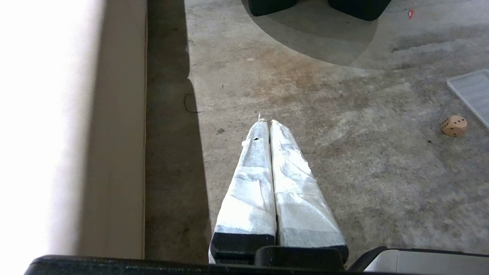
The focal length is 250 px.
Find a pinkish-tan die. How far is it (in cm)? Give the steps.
Location: (454, 124)
Edges: (451, 135), (456, 115)
Size in pixels = √((456 − 451)² + (135 − 115)²) = 21 px
True size ≈ 6.5 cm
Depth = focal length × true size / size in pixels = 250 × 6.5 / 21 = 77.4 cm
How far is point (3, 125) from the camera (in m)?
0.332
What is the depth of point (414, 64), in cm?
96.2
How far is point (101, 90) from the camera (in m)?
0.409
